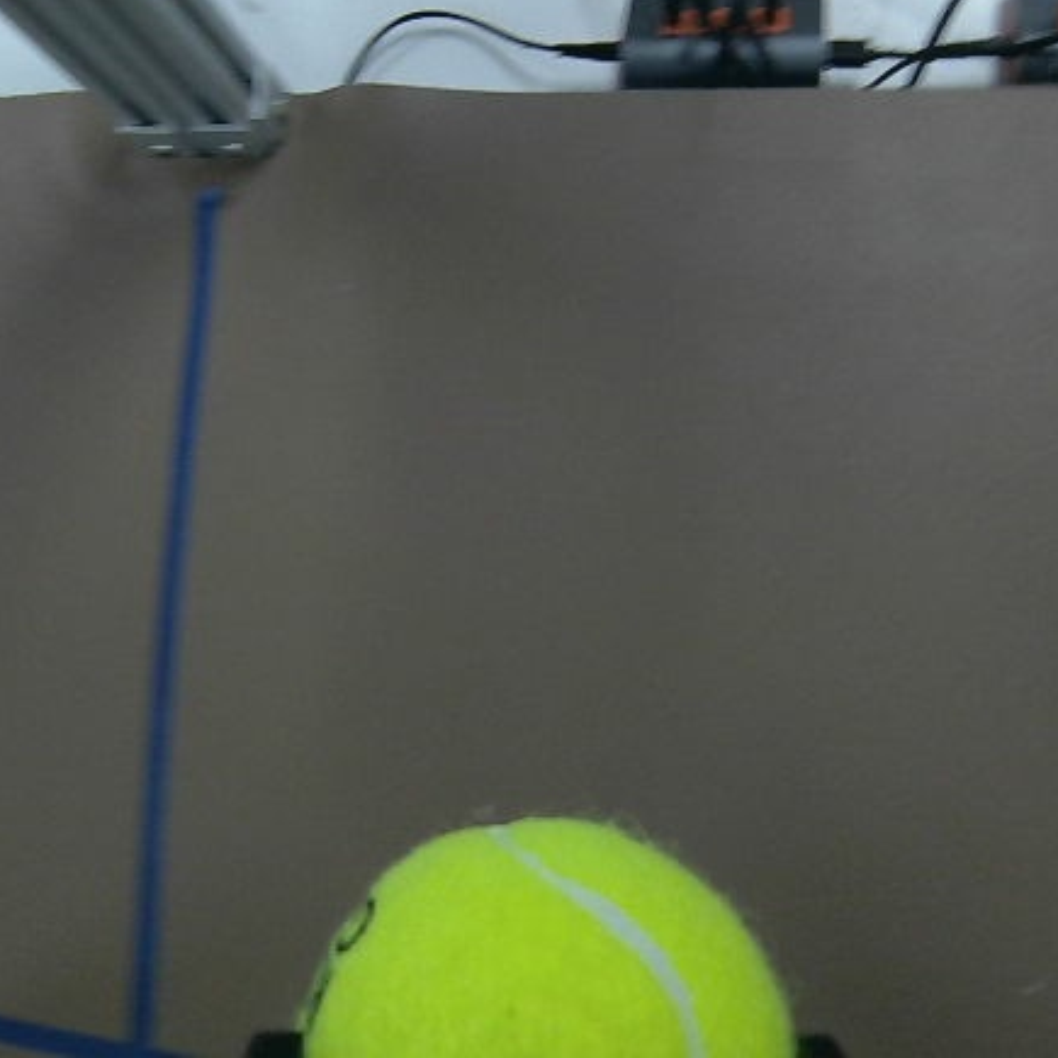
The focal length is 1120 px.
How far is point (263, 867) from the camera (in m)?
0.45
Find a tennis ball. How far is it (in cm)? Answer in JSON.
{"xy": [533, 937], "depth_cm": 14.0}
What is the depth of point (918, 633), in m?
0.40
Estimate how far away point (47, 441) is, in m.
0.51
